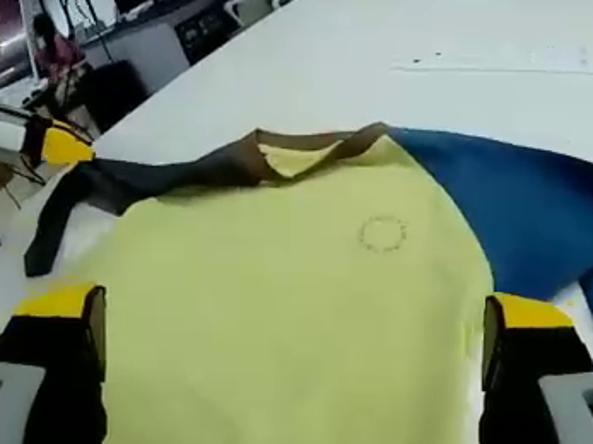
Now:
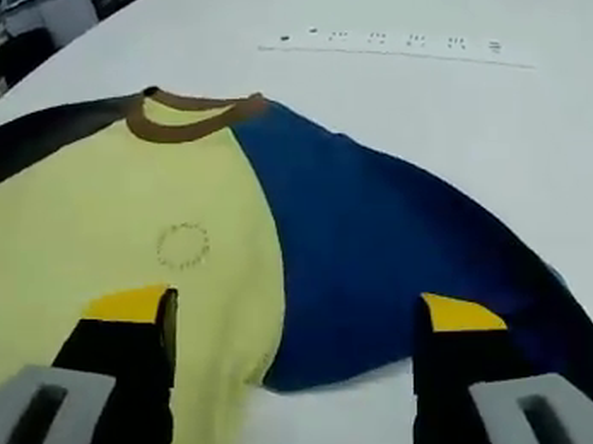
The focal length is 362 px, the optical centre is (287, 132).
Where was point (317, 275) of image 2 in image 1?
[500, 242]
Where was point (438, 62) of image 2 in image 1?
[545, 82]
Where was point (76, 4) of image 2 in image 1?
[160, 37]
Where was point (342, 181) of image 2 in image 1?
[501, 175]
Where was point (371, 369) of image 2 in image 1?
[551, 301]
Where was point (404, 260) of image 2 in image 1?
[557, 225]
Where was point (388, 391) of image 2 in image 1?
[562, 318]
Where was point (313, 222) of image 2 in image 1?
[488, 206]
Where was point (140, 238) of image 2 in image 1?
[341, 231]
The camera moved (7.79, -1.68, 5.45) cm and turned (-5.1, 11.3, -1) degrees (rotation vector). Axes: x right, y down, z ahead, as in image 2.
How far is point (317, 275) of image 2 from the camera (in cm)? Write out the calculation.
In image 1: (500, 242)
Lens distortion: too large to triangulate
Estimated depth ≈ 16.6 cm
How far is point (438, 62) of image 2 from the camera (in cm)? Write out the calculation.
In image 1: (545, 82)
Lens distortion: too large to triangulate
Estimated depth ≈ 31.3 cm
